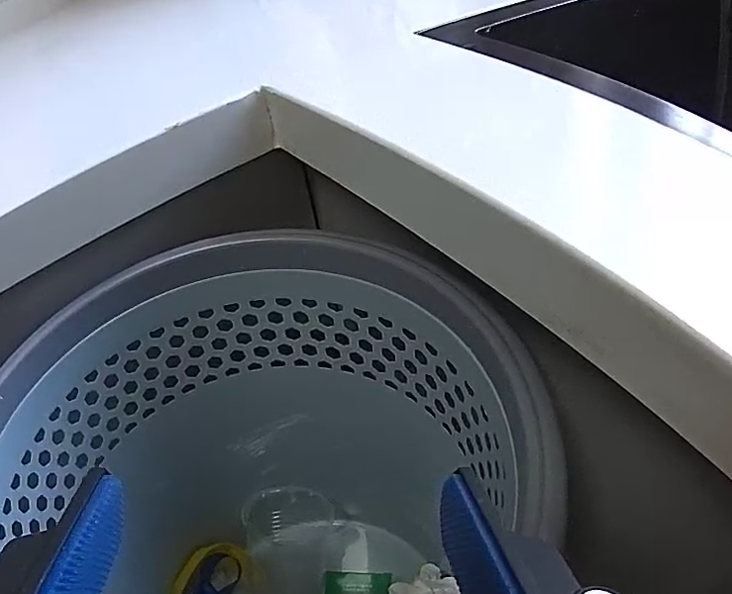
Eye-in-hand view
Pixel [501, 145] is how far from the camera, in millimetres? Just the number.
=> 219
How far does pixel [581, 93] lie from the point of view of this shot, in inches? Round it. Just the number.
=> 10
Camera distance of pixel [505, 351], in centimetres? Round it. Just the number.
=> 23
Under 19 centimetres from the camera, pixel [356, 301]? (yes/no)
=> No.
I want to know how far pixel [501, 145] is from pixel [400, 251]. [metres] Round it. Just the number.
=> 0.08
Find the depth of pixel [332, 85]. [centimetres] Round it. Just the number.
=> 28
